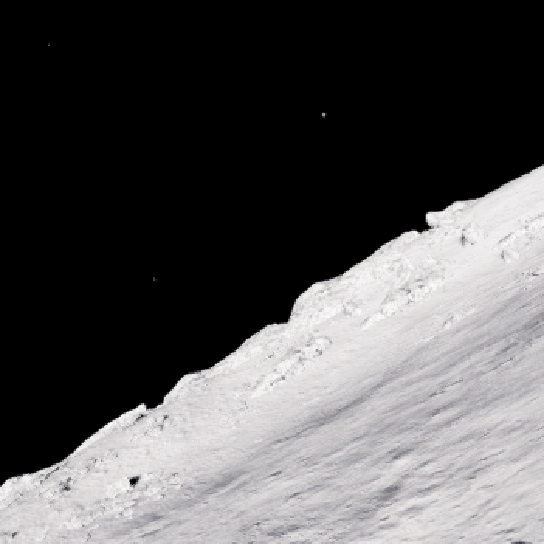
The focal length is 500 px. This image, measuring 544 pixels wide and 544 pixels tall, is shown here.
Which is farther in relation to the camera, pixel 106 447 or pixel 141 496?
pixel 106 447

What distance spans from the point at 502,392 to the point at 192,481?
89.4ft

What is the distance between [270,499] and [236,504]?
3255 millimetres

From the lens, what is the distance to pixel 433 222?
3035 inches

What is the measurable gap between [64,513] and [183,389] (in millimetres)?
29075

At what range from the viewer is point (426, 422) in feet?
79.0

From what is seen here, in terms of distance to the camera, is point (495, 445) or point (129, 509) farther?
point (129, 509)

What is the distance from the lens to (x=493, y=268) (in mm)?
56102

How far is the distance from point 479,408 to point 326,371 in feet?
106

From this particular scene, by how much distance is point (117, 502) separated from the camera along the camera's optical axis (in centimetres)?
4021

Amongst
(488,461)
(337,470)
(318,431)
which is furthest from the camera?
(318,431)

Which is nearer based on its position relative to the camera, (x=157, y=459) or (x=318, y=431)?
(x=318, y=431)

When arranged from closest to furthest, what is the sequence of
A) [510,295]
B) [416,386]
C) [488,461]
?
1. [488,461]
2. [416,386]
3. [510,295]

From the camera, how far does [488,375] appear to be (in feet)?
82.8

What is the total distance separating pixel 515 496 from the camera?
46.8 ft

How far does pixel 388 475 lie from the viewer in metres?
20.6

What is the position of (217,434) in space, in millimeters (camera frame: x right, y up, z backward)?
(-5642, -16981, -49032)

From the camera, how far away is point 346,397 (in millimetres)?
42694

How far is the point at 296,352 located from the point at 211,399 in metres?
12.1

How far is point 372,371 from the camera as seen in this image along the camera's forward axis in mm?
46913

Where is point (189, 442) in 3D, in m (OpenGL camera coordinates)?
(-8.63, -18.00, -49.50)

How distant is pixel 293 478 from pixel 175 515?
36.7 ft

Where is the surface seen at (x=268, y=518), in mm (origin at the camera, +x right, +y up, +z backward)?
(-167, -12147, -22673)
